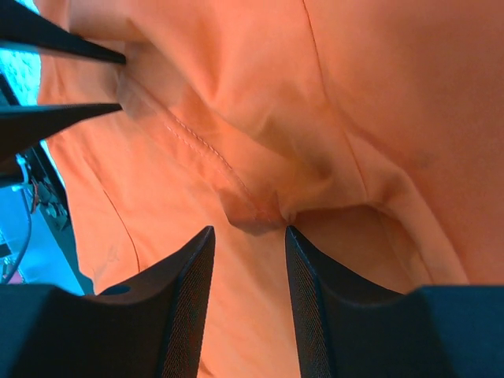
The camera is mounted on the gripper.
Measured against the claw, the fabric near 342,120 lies right.
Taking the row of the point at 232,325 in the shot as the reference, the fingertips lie above it.
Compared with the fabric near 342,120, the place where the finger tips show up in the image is lower.
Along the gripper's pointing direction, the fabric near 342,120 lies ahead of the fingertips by 0.5in.
